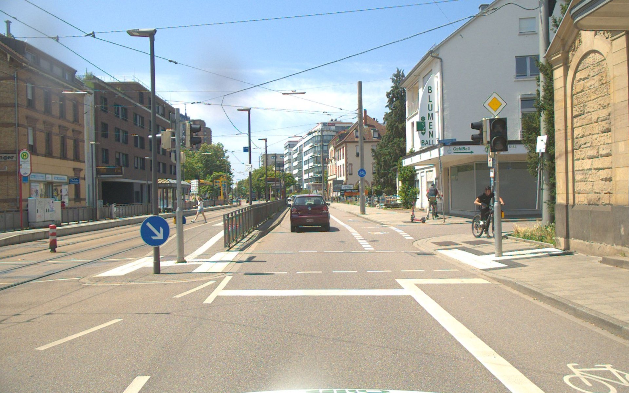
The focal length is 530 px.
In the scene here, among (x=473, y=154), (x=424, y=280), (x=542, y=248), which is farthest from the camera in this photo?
(x=473, y=154)

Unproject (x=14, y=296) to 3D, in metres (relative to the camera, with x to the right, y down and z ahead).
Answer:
(-5.14, 1.65, 8.92)

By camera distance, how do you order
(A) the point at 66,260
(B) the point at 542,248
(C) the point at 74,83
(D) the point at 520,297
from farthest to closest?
1. (C) the point at 74,83
2. (A) the point at 66,260
3. (B) the point at 542,248
4. (D) the point at 520,297

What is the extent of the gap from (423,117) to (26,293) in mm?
28557

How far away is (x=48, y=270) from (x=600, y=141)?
41.8 ft

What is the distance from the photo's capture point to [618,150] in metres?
10.2

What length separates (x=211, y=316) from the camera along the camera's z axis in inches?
268

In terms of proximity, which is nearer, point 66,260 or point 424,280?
point 424,280

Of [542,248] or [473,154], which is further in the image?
[473,154]

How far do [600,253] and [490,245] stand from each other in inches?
142

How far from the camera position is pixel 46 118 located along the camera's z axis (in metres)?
48.1

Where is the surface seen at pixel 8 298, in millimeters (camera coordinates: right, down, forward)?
(-5098, 1646, 8670)

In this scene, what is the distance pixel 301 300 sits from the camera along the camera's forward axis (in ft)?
25.7

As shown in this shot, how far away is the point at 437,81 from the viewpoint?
34.4 m

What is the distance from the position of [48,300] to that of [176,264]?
13.5ft

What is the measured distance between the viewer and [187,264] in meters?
12.1

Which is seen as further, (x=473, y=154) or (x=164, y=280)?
(x=473, y=154)

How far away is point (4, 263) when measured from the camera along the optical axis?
14349 mm

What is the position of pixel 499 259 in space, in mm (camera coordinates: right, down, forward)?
(4065, 1427, 11987)

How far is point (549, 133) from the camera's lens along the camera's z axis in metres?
14.4

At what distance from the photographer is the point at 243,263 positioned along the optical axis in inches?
468

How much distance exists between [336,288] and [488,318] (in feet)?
9.28

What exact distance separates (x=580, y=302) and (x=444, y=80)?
93.3 ft
